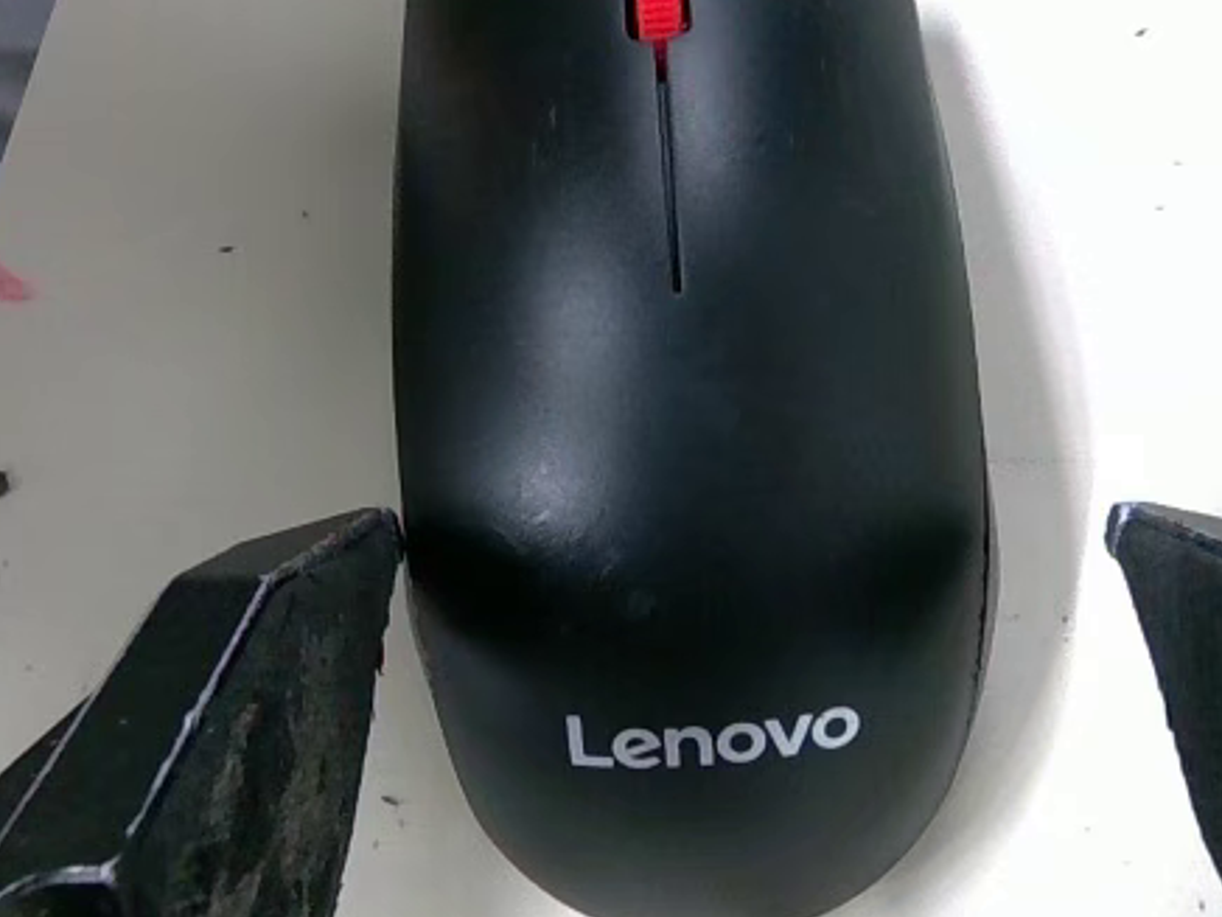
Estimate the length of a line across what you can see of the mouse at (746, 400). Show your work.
True size: about 6.0 cm
Edges: (395, 426), (976, 384)
Apparent size = sqrt((976 - 395)^2 + (426 - 384)^2) = 583 px
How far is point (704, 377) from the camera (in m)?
0.101
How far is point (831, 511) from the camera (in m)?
0.099
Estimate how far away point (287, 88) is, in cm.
13.8
